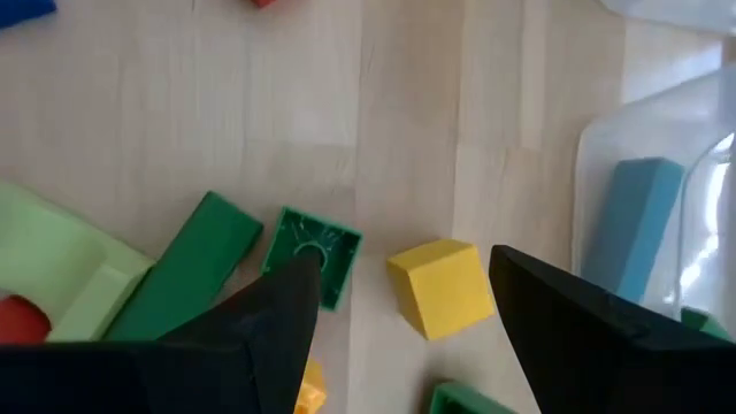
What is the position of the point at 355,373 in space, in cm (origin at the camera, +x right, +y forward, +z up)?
(-0.6, 16.6, -7.4)

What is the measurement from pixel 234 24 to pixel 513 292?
0.145 m

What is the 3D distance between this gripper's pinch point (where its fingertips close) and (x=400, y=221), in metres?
0.062

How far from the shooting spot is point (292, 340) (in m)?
0.081

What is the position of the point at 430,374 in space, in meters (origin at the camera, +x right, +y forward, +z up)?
(0.029, 0.175, -0.078)

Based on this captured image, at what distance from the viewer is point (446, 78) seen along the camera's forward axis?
0.173m

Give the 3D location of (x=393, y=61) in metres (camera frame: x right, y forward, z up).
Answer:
(0.011, 0.167, 0.066)

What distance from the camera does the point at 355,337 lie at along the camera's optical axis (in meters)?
0.166

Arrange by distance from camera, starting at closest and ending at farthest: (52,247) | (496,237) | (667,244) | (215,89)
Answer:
(52,247) → (215,89) → (496,237) → (667,244)

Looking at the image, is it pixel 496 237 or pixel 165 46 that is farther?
pixel 496 237

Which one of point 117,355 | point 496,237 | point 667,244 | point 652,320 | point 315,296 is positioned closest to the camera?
point 117,355

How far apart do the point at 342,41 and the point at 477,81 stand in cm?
6.6

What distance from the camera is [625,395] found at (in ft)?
0.188

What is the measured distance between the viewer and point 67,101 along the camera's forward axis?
13.8 cm

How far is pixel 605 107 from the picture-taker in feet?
0.639

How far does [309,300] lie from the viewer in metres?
0.093

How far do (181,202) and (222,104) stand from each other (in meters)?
0.043

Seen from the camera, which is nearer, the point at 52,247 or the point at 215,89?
the point at 52,247

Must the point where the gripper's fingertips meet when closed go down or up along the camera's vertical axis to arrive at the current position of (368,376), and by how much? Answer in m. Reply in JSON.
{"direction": "down", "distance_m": 0.057}

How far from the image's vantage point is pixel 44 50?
13.6 cm

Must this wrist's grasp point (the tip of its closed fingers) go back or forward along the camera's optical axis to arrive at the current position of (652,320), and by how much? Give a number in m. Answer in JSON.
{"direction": "back", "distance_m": 0.046}

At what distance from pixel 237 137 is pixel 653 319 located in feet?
0.474

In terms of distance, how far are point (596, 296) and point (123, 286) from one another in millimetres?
132

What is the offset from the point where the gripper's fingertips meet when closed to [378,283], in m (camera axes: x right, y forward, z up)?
(-0.006, 0.059, -0.015)

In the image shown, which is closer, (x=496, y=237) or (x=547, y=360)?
(x=547, y=360)

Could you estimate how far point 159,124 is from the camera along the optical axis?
146 millimetres

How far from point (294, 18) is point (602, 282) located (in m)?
0.183
